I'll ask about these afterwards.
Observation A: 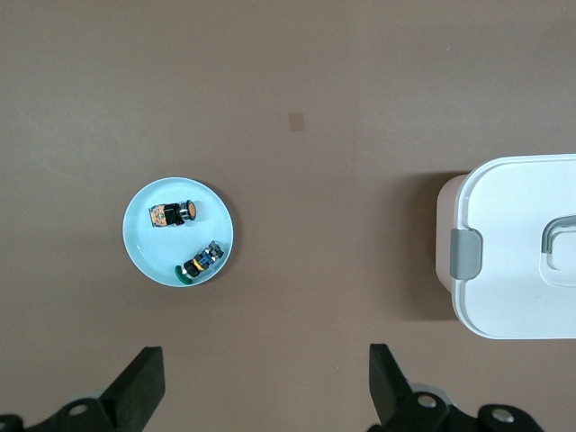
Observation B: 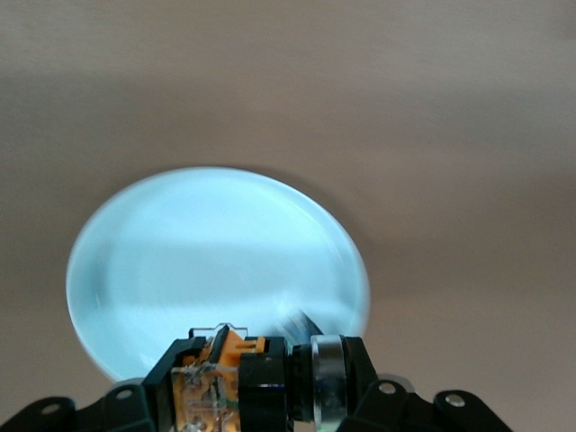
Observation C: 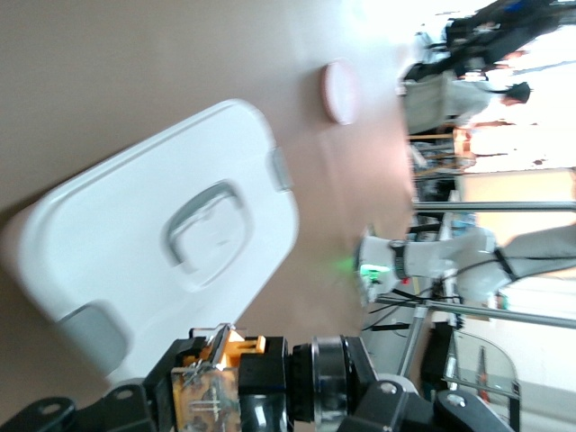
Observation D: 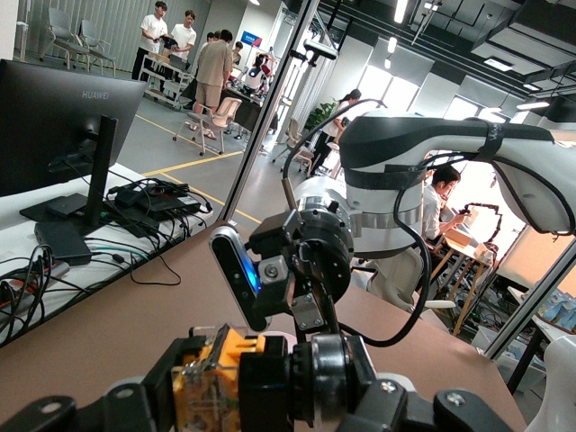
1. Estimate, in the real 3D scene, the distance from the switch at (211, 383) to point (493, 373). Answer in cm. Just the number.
145.4
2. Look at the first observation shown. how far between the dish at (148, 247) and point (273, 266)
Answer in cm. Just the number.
21.6
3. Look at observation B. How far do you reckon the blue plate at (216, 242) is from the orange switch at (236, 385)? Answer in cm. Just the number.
10.8
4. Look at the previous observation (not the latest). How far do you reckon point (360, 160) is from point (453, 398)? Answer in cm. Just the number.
111.4
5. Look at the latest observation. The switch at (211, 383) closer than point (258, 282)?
Yes
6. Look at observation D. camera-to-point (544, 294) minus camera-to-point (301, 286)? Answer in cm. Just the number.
99.4
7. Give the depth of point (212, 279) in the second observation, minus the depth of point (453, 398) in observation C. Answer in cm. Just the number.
12.6
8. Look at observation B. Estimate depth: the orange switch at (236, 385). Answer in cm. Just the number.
12.4
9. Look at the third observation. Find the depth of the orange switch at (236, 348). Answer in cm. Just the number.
13.7
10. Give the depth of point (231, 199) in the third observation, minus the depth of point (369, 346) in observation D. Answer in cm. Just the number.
-63.7
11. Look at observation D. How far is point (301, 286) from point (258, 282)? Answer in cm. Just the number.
4.5
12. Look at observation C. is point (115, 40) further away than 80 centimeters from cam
No
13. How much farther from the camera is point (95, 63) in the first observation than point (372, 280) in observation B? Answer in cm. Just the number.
31.9
